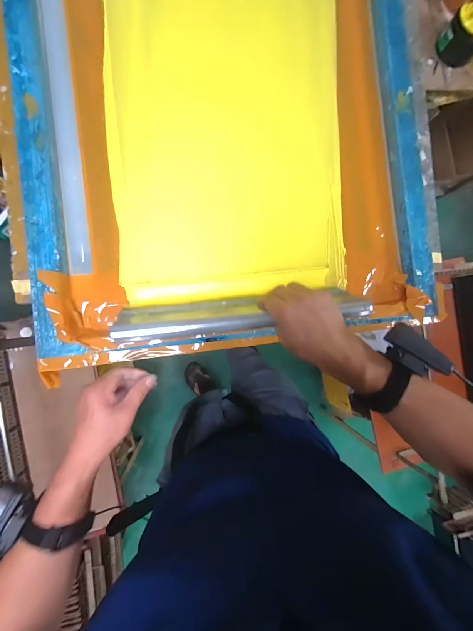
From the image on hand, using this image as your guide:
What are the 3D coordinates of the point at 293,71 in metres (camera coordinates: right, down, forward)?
(0.107, -0.461, 0.507)

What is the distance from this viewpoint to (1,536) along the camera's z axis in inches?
11.12

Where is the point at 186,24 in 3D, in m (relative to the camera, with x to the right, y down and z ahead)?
(-0.090, -0.518, 0.479)

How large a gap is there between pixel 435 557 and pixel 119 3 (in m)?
0.834

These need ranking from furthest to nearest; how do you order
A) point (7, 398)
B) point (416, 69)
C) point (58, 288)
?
point (7, 398), point (416, 69), point (58, 288)

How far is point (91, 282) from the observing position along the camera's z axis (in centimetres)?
45.1

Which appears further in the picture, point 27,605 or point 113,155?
point 113,155

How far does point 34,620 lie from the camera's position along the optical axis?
0.280 meters

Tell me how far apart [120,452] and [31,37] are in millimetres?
1165

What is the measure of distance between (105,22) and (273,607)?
783 mm

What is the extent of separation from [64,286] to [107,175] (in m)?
0.201

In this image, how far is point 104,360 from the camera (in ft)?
1.401

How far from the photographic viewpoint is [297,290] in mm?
351

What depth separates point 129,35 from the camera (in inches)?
18.41

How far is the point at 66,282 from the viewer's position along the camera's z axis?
0.438 metres

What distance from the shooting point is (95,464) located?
0.322 meters

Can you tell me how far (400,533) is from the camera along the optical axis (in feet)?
0.637

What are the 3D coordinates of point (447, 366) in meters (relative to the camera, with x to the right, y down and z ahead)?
(0.231, 0.056, 0.294)

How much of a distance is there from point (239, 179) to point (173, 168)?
0.122m

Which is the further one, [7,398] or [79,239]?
[7,398]

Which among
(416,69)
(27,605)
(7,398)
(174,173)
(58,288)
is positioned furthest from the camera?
(7,398)

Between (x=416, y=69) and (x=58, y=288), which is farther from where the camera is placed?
(x=416, y=69)

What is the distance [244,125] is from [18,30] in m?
0.373
